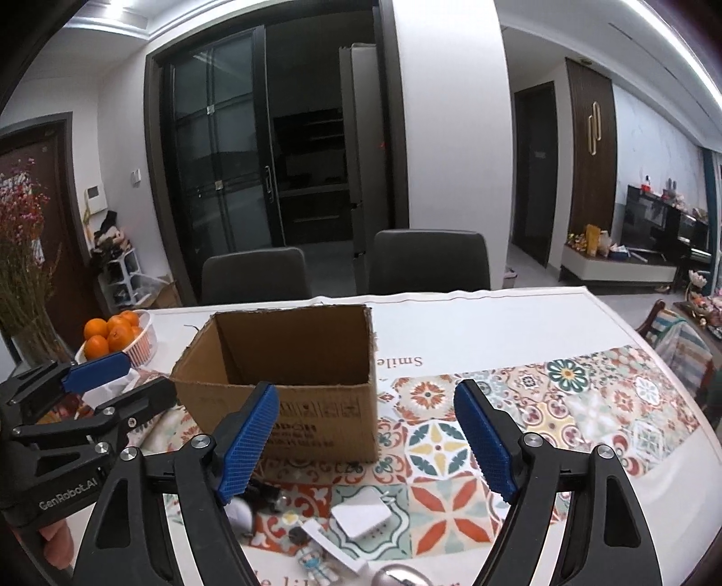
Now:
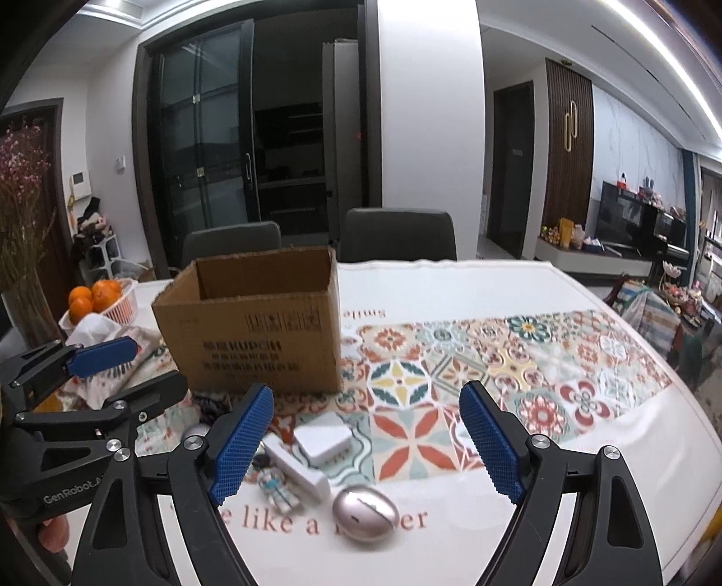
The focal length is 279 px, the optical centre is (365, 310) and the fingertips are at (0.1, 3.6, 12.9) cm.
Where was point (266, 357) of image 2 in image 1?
[300, 435]
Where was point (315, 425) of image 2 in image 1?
[353, 504]
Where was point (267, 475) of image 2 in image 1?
[307, 555]
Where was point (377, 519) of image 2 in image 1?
out of view
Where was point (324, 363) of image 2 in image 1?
[362, 441]
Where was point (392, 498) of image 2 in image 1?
[427, 573]
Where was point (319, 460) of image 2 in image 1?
[357, 538]
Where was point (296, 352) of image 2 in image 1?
[333, 433]
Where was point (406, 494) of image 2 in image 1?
[442, 567]
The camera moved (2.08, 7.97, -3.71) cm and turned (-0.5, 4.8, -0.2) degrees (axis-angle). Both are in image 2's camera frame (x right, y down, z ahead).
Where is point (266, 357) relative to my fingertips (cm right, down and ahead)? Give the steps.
Match in image 1: (300, 435)
Lens distortion: too large to triangulate
Estimated depth ~ 30.6 cm
Right of the camera ~ -11.4 cm
Down from the camera ~ 5.4 cm
Offset = (right, down, depth) - fingertips = (-11.4, 5.4, 30.6) - (0.1, 3.6, 12.9) = (-11.5, 1.8, 17.7) cm
Between the fingers? no
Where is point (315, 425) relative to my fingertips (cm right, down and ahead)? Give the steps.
Match in image 1: (353, 504)
Lens distortion: too large to triangulate
Estimated depth ~ 28.3 cm
Right of the camera ~ -5.5 cm
Down from the camera ~ 12.6 cm
Offset = (right, down, depth) - fingertips = (-5.5, 12.6, 28.3) - (0.1, 3.6, 12.9) = (-5.6, 9.0, 15.4) cm
Between the fingers? no
